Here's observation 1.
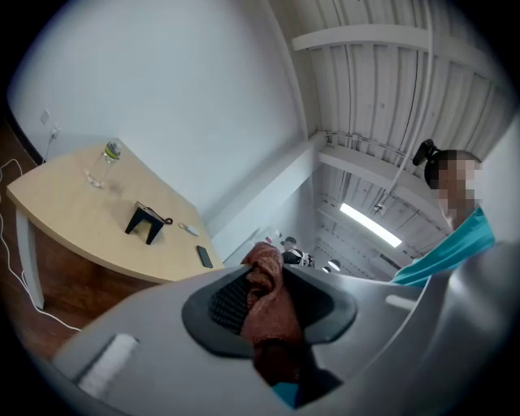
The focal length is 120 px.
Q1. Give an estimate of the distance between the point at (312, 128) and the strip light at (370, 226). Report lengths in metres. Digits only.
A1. 1.78

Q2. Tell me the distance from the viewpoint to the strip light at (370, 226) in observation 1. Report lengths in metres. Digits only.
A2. 1.55

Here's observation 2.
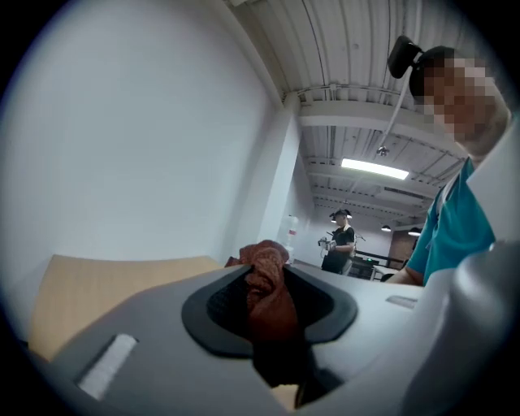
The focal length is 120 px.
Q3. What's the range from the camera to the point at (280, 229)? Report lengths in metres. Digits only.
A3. 1.76

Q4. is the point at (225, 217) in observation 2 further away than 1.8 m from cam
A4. No

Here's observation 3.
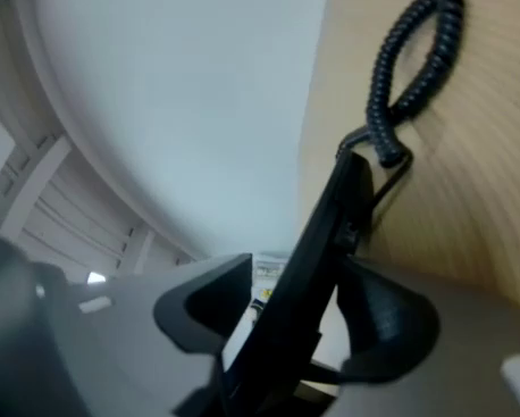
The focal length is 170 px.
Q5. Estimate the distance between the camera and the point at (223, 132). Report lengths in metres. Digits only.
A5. 0.88

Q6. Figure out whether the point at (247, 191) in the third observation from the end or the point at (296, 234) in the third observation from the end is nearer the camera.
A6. point at (247, 191) in the third observation from the end

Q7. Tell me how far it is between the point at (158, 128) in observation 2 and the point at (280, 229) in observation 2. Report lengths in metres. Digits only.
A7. 1.70

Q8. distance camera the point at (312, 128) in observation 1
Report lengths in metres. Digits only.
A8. 1.60

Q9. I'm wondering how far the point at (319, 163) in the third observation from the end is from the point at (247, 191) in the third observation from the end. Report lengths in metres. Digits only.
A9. 1.36

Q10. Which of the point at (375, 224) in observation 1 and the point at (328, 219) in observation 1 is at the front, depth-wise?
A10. point at (375, 224) in observation 1

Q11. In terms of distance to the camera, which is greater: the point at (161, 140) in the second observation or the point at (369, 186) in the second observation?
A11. point at (369, 186) in the second observation

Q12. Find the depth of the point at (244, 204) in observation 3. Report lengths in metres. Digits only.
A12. 1.50

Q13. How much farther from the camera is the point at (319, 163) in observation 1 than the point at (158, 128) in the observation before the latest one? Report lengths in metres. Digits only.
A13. 1.48

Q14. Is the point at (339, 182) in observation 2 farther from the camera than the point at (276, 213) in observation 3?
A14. Yes

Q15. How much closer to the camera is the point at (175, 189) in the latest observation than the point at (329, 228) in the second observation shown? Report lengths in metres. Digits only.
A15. 2.81

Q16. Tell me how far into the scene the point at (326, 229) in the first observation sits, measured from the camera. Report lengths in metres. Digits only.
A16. 4.27

